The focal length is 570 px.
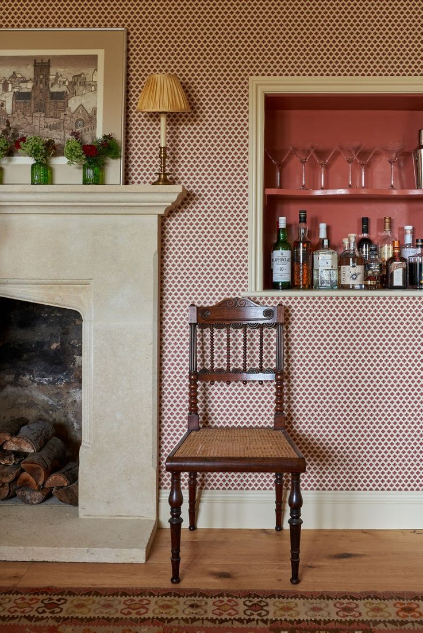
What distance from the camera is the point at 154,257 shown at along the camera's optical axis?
97.7 inches

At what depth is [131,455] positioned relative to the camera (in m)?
2.48

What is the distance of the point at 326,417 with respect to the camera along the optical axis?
2.57 m

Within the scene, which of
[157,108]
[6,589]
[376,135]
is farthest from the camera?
[376,135]

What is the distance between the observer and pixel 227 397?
2582 mm

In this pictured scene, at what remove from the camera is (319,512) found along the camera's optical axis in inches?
101

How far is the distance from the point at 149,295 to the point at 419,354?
48.6 inches

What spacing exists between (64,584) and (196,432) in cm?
75

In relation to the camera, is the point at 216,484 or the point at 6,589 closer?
the point at 6,589

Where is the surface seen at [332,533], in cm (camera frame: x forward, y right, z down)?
(252, 53, 96)

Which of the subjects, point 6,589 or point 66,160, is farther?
point 66,160

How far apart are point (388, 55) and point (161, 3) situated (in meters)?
1.03

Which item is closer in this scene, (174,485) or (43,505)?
(174,485)

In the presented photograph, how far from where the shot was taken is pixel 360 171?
9.24ft

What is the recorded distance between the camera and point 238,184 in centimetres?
256

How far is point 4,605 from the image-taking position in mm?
1879

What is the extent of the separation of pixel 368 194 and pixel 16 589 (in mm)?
2113

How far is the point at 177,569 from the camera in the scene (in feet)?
6.66

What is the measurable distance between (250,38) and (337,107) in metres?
0.54

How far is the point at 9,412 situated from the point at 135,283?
3.30 feet

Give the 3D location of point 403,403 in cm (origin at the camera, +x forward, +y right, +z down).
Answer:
(257, 86, 39)

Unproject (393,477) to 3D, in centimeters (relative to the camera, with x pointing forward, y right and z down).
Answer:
(257, 82, 72)

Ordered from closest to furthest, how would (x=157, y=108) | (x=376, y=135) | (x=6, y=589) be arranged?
(x=6, y=589) < (x=157, y=108) < (x=376, y=135)
